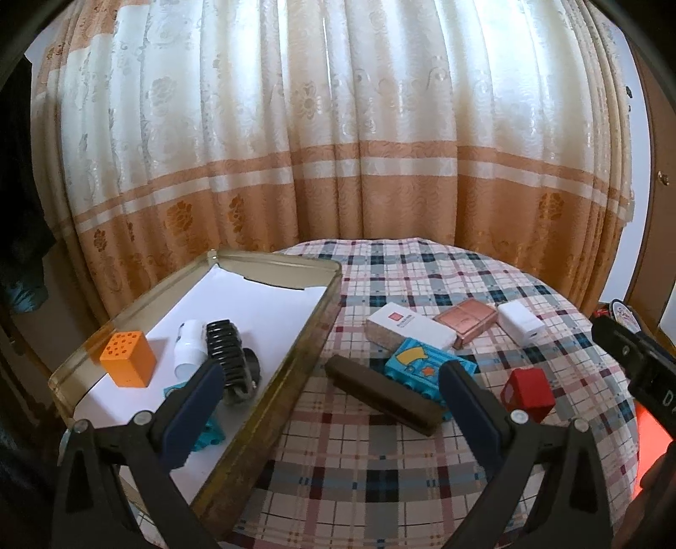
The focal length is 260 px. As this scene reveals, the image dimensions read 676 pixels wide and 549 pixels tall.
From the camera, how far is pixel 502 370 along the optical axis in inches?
7.49

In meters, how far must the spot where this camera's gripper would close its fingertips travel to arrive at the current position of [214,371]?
0.06

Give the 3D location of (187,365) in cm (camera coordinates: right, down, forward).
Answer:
(-11.1, 6.0, 17.4)

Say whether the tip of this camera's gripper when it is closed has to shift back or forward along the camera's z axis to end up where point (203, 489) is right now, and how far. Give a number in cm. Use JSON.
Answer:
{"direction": "back", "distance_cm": 4.9}

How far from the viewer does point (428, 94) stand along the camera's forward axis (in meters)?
0.33

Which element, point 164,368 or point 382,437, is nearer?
point 382,437

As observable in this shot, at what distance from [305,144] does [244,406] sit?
45.2 centimetres

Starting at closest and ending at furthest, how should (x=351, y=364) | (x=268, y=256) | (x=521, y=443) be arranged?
1. (x=521, y=443)
2. (x=351, y=364)
3. (x=268, y=256)

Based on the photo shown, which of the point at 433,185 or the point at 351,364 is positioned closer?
the point at 351,364

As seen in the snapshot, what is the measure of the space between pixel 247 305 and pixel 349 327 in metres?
0.12

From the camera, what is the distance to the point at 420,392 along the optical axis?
163 mm

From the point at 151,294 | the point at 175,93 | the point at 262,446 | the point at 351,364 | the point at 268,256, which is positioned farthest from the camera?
the point at 175,93

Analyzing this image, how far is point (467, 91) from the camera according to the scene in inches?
13.49

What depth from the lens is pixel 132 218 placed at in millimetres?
537

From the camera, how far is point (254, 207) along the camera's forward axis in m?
0.55

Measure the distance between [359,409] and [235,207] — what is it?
467 millimetres

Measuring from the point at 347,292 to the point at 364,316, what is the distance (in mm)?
56

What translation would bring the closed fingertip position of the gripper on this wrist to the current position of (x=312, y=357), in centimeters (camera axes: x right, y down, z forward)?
(-1.5, 2.3, 8.2)

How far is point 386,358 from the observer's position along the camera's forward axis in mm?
226

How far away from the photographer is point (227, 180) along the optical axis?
1.515 feet

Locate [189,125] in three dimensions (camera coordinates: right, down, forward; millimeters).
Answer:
(-347, -403, 472)

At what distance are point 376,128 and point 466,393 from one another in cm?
45.2

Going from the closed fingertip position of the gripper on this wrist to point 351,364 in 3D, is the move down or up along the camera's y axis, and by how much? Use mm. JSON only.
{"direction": "down", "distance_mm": 24}

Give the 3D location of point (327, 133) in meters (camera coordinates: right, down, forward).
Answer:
(-0.006, -0.290, 0.420)

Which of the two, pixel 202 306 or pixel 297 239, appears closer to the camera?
pixel 202 306

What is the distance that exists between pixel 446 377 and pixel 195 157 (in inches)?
26.78

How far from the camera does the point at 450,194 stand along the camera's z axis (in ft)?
1.33
